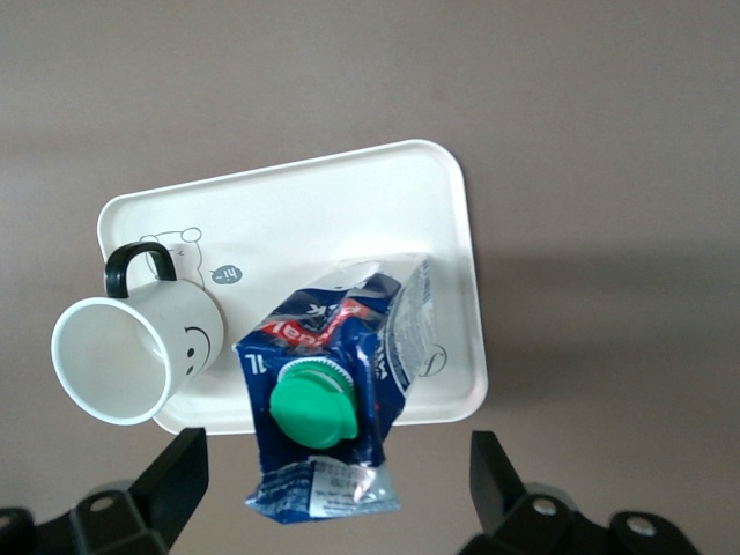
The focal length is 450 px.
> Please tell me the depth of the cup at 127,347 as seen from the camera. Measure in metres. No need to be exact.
0.37 m
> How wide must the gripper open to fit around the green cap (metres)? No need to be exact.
0.03 m
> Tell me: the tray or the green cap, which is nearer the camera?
the green cap
